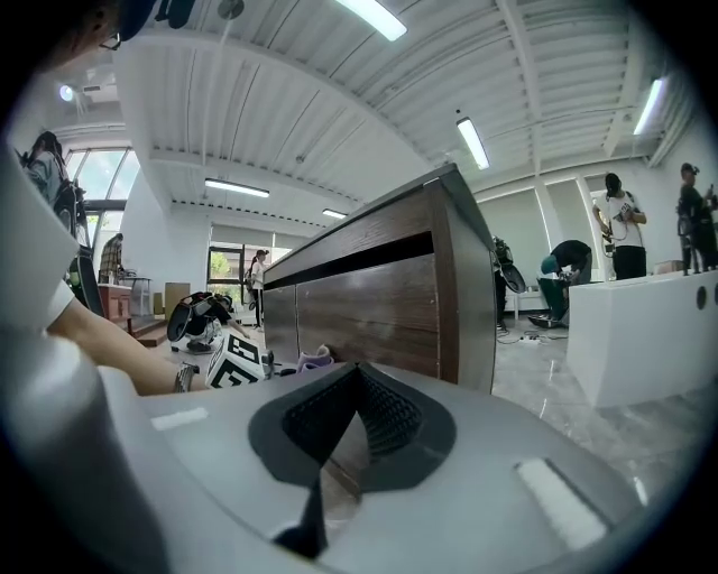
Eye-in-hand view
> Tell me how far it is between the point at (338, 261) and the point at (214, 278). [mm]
4865 mm
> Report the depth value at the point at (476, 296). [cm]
21.8 cm
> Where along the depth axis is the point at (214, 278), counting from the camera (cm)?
352.8 cm
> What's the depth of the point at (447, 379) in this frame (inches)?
5.6 in
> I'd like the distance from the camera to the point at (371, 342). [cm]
22.4 cm
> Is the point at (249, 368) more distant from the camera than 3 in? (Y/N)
Y
